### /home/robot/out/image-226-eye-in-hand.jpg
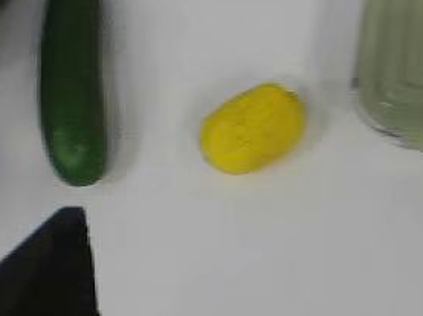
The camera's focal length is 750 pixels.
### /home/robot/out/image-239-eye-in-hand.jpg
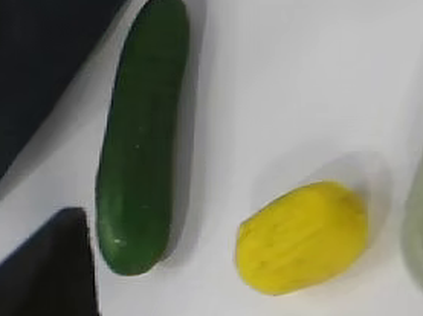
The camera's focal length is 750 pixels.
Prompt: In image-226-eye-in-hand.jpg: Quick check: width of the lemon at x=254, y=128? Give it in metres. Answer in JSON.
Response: {"result_m": 0.047}

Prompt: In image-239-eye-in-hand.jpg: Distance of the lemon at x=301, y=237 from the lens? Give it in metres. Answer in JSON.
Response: {"result_m": 0.344}

